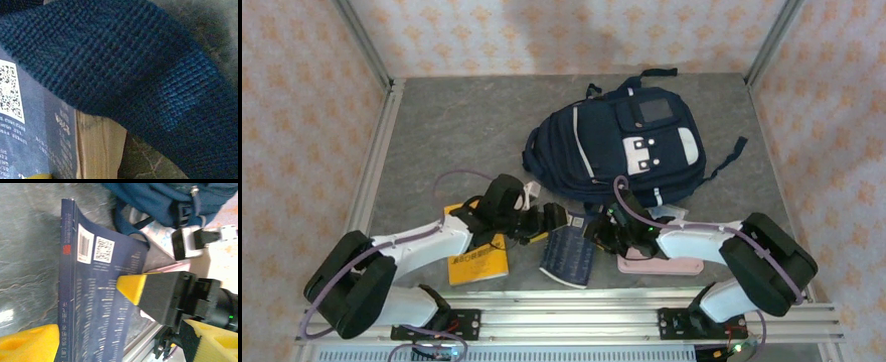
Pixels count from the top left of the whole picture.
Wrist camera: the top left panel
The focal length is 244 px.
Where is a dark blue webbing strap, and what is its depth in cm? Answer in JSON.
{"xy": [130, 65], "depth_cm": 6.0}
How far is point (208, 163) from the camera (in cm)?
6.4
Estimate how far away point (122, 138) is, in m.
0.076
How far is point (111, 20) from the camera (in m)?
0.061
